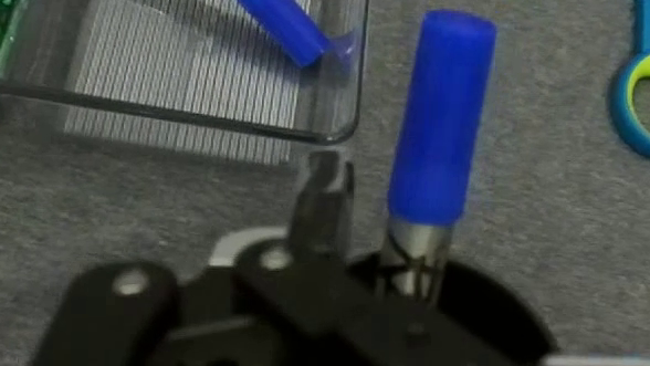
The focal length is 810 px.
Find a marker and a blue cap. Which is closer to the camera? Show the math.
Marker: pixel (304, 39), depth ≈ 31.5 cm
Blue cap: pixel (451, 52), depth ≈ 15.6 cm
Compare the depths: 15.6 < 31.5
Closer: blue cap
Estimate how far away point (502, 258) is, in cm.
31.8
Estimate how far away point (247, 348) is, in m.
0.11
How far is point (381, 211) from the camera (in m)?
0.31
